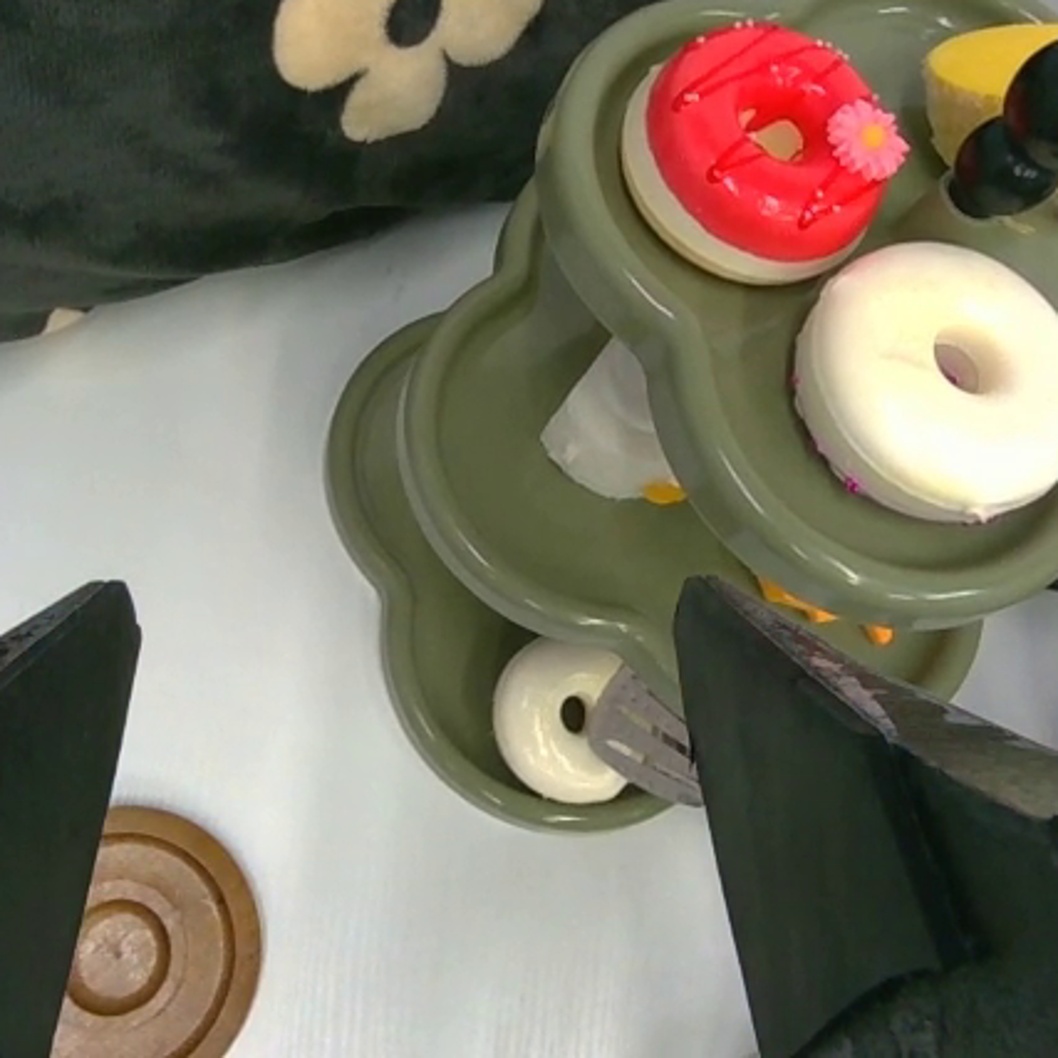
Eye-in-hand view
Prompt: If the camera moved only as far as the red donut at (761, 209) is away, would it still fall short of the small white donut at (558, 672)?
Response: yes

Prompt: Is the red donut at (761, 209) farther from the left or right edge of the photo?
Response: left

Prompt: Which way, left or right, should the view swing so the shot moves off the red donut at (761, 209) and onto the small white donut at (558, 672)?
Response: left

Prompt: If a banner gradually covered the image from the top down, which of the red donut at (761, 209) or the small white donut at (558, 672) would be hidden first?
Response: the red donut

